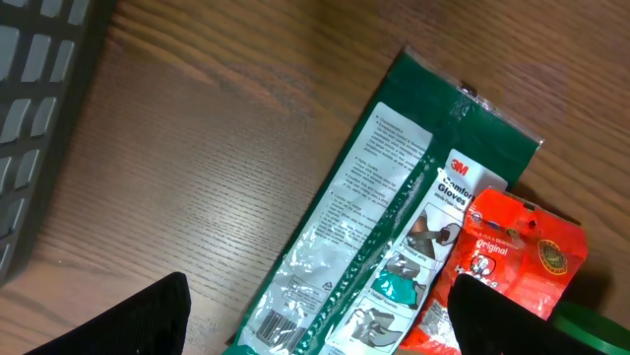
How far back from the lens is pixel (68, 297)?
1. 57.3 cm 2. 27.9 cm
2
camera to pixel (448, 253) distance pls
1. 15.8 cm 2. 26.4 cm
2
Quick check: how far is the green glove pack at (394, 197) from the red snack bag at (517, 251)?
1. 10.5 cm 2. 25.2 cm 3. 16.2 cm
1
